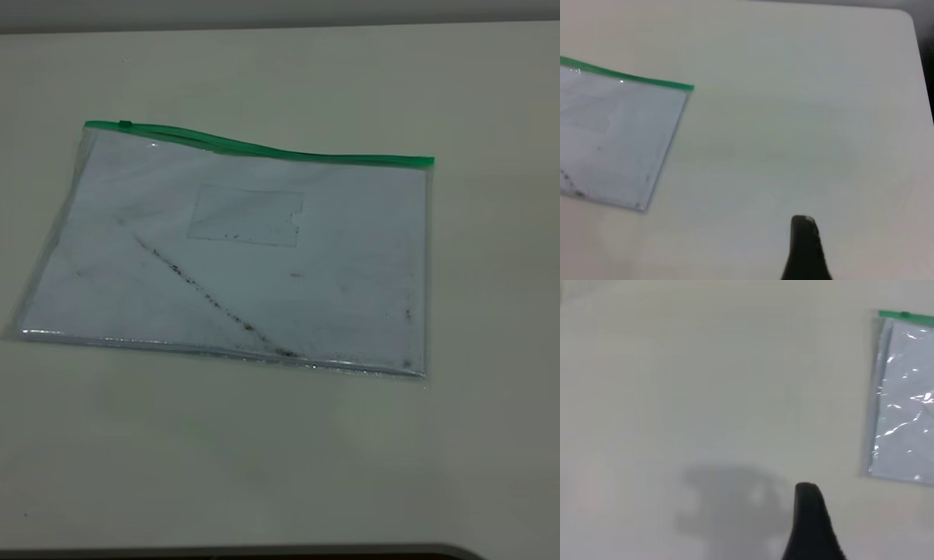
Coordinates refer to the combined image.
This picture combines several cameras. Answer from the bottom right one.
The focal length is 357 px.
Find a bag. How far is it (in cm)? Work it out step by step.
Location: (905, 396)
Endpoints: (901, 312), (901, 479)
Span in the image = 479 - 312 = 167 px
Physical span: about 24.2 cm
Distance from the camera = focal length * physical span / span in the image = 357 * 24.2 / 167 = 51.7 cm
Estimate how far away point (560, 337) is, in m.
0.54
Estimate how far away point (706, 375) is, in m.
0.52
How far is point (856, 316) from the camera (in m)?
0.53
